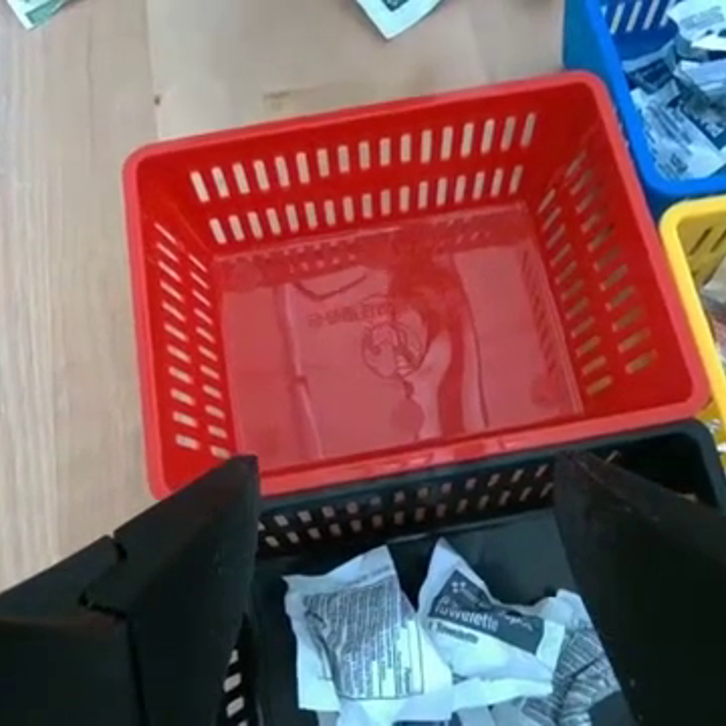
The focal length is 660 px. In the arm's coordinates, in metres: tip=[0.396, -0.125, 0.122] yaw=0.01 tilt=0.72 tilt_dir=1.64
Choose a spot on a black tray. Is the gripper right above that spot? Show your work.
Black tray: pixel (398, 529)
Spot straight below the gripper: (392, 545)
Gap right in the picture ≈ 0.002 m
Gap up in the picture ≈ 0.005 m
Picture right, in the arm's axes = (cos(yaw), sin(yaw)) = (cos(0.01), sin(0.01)) = (1.000, 0.010)
Picture up, in the arm's axes = (-sin(yaw), cos(yaw)) = (-0.010, 1.000)
Move = gap right · picture right + gap up · picture up = 0.002 · (1.000, 0.010) + 0.005 · (-0.010, 1.000) = (0.002, 0.005) m
Target = tip + move = (0.396, -0.125) + (0.002, 0.005) = (0.398, -0.120) m
Distance to move = √(0.002² + 0.005²) = 0.005 m
Lined up (within 0.02 m)? 0.005 < 0.02, so yes
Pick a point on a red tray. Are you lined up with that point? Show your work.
Red tray: pixel (398, 345)
Spot straight below the gripper: (392, 545)
Gap right in the picture ≈ 0.004 m
Gap up in the picture ≈ 0.070 m
Picture right, in the arm's axes = (cos(yaw), sin(yaw)) = (cos(0.01), sin(0.01)) = (1.000, 0.010)
Picture up, in the arm's axes = (-sin(yaw), cos(yaw)) = (-0.010, 1.000)
Move = gap right · picture right + gap up · picture up = 0.004 · (1.000, 0.010) + 0.070 · (-0.010, 1.000) = (0.003, 0.070) m
Target = tip + move = (0.396, -0.125) + (0.003, 0.070) = (0.399, -0.055) m
Distance to move = √(0.003² + 0.070²) = 0.070 m
Lined up (within 0.02 m)? 0.070 ≥ 0.02, so no
